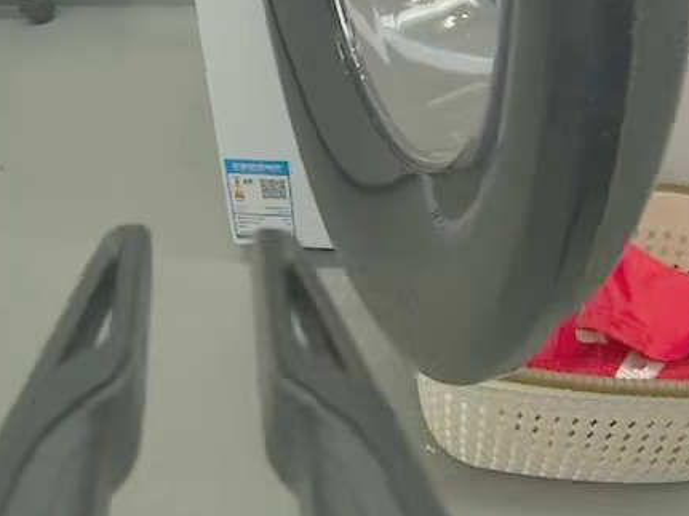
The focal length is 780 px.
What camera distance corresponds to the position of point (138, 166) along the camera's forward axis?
35.61 inches

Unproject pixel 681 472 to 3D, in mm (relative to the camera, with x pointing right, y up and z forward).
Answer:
(236, -150, 618)

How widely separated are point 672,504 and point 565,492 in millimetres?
75

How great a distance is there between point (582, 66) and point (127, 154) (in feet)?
2.657

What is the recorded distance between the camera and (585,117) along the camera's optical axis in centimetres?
19.5

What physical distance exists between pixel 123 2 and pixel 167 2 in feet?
0.248

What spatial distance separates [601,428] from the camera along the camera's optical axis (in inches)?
22.87

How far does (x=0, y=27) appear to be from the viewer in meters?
1.198

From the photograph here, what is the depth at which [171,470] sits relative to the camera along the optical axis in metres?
0.585

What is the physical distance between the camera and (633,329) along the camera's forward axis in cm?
56.8

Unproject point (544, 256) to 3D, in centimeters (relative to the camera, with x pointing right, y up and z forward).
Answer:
(5.5, 0.1, 23.3)

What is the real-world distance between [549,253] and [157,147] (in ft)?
2.523

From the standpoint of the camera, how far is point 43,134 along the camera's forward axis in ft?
3.128

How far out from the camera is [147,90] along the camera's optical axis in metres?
1.045

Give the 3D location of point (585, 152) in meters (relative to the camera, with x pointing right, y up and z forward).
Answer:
(0.058, 0.026, 0.201)

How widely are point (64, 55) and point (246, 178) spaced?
1.779ft

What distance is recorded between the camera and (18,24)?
1209 mm
